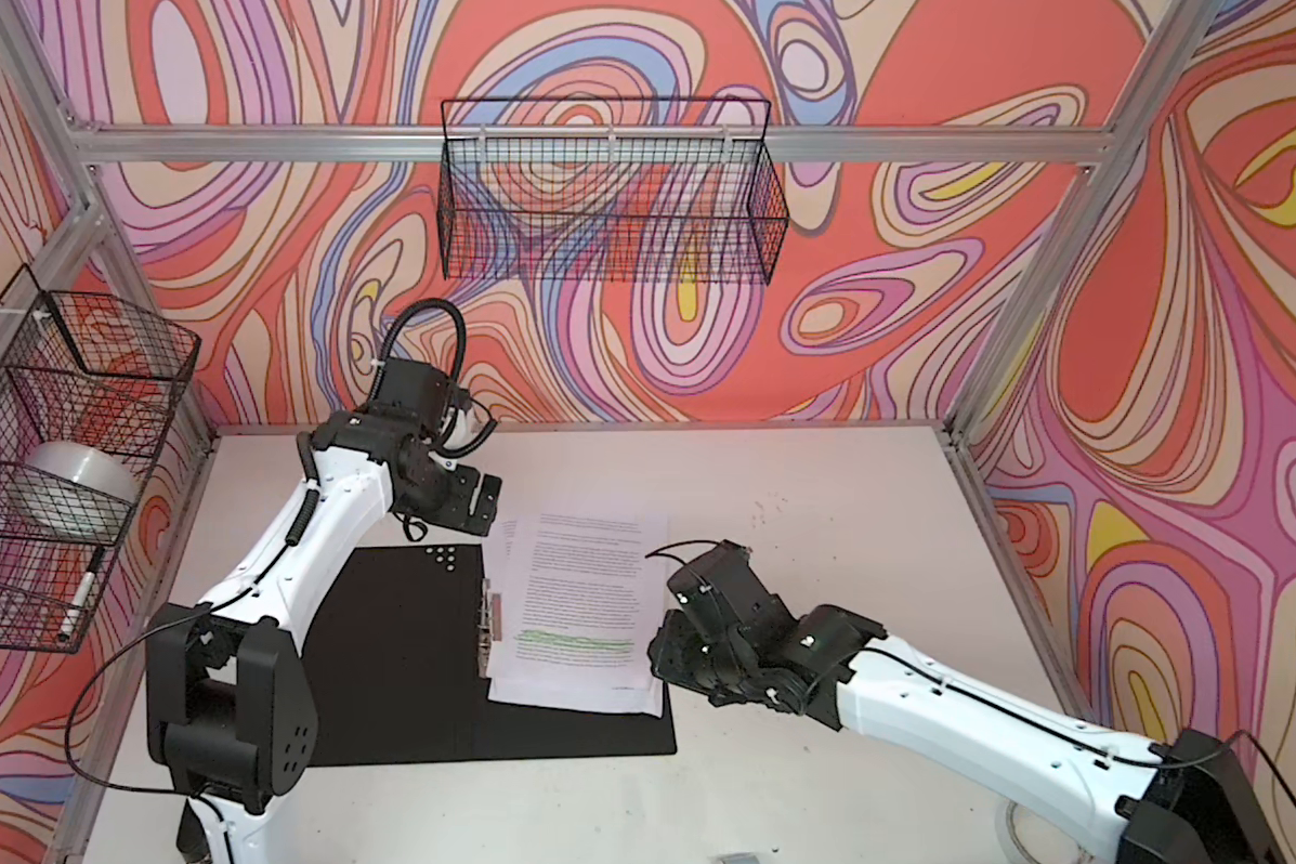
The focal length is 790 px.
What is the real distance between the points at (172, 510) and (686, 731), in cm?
81.4
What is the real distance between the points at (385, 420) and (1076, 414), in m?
0.89
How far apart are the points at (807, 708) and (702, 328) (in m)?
0.69
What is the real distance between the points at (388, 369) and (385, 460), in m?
0.13
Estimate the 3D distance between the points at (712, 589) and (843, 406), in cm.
76.1
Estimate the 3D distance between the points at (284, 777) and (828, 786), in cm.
62.9
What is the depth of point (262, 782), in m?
0.51
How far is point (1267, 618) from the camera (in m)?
0.74
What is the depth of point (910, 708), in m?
0.53
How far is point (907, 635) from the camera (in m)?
1.01
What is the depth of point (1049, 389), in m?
1.07
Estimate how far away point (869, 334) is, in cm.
115.9
